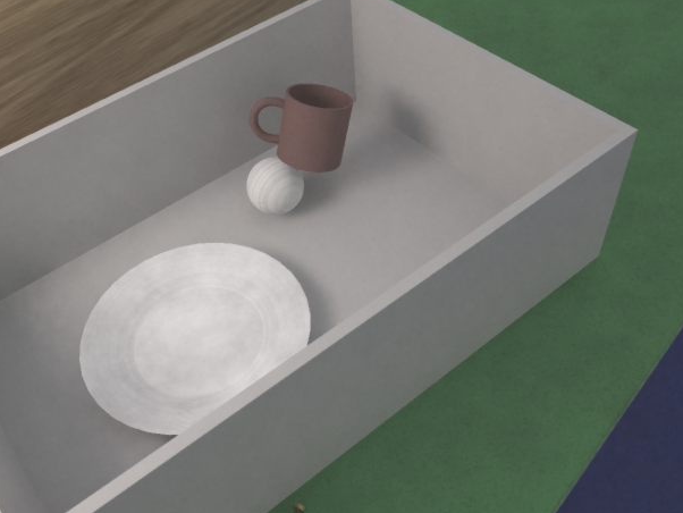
Tell me the distance from the viewpoint to pixel (x=175, y=474). Answer: 480 millimeters
If I'm looking through this camera, how far away is the plate at (x=191, y=334)? Answer: 731 millimeters
The ball at (x=275, y=186) is how far from the camera? Answer: 795 millimeters
Which sits further from the lens, pixel (x=176, y=238) or pixel (x=554, y=119)? Answer: pixel (x=176, y=238)
Is the distance from the camera to pixel (x=336, y=107) smaller than the distance from the camera to pixel (x=607, y=169)? Return a boolean. Answer: false
The plate at (x=191, y=334) is how far from pixel (x=580, y=131)? Answer: 432 millimeters
